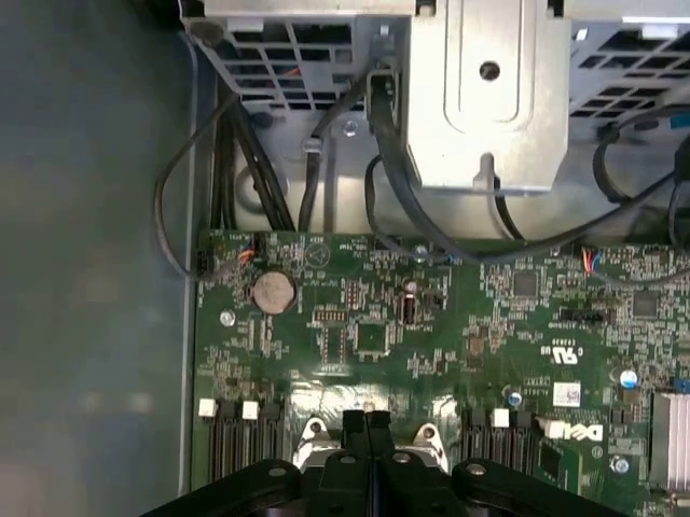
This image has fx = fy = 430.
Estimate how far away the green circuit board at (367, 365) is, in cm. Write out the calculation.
True size ≈ 23.4 cm
Edge pixels: (196, 354), (672, 385)
Size in pixels = √((672 − 196)² + (385 − 354)²) = 477 px
Distance = focal length × true size ÷ size in pixels = 430 × 23.4 ÷ 477 = 21.1 cm
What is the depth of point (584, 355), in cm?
20.7
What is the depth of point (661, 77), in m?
0.166
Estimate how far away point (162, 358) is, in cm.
18.6
